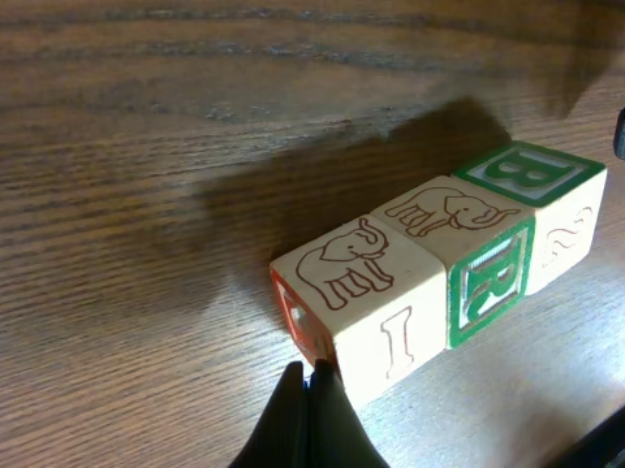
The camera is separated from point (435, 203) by 113mm.
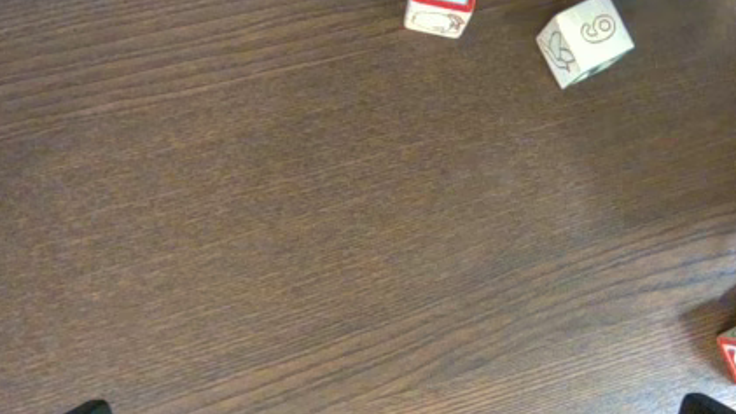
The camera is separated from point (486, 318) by 282mm.
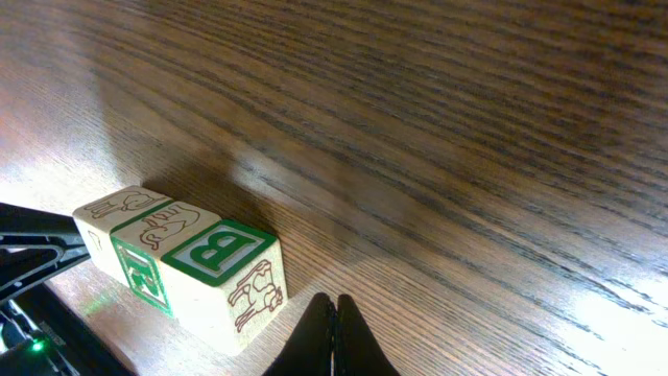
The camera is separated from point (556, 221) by 70mm.
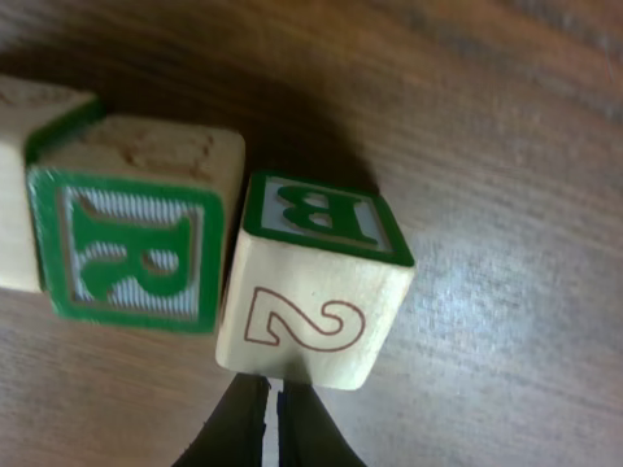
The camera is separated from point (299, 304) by 72mm.
